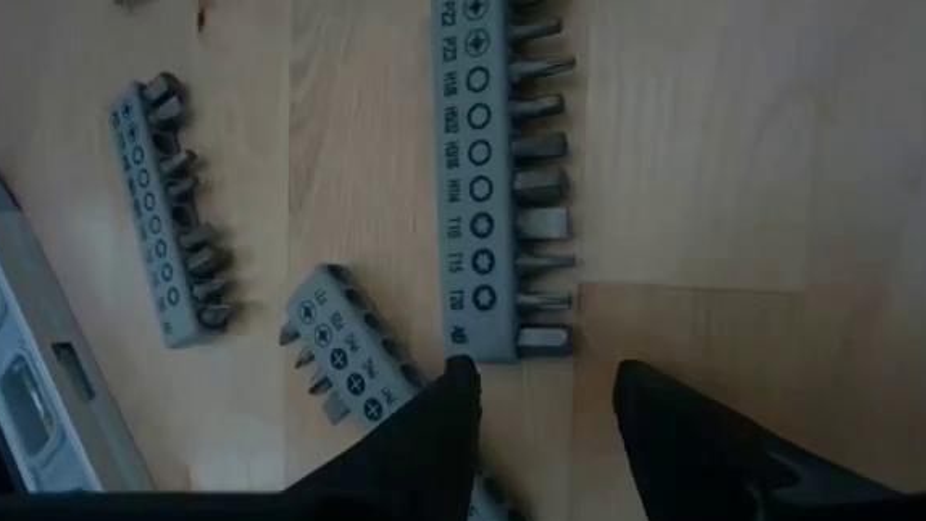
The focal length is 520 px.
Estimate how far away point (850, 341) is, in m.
0.095
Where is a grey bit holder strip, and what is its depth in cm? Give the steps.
Position in the image: (181, 257)
Edges: (138, 82), (206, 336)
Span in the image = sqrt((206 - 138)**2 + (336 - 82)**2) = 263 px
Physical span ~ 8.4 cm
Depth = focal length * physical span / span in the image = 520 * 8.4 / 263 = 16.6 cm
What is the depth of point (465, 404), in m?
0.088
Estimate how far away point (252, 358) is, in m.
0.159
